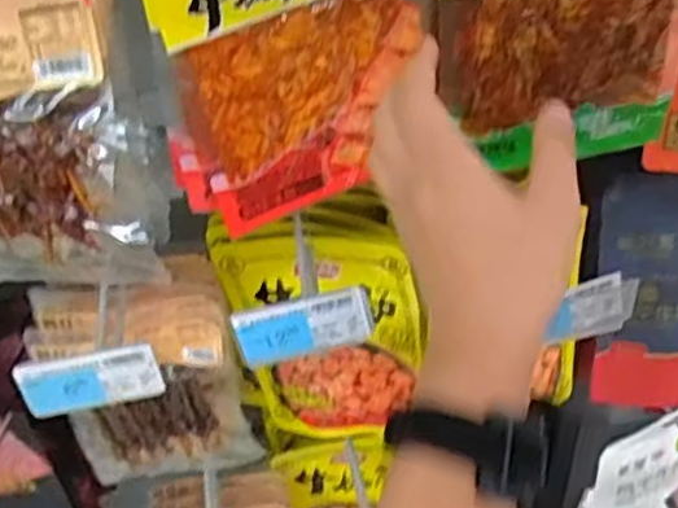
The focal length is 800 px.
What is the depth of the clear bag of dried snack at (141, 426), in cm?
68.2
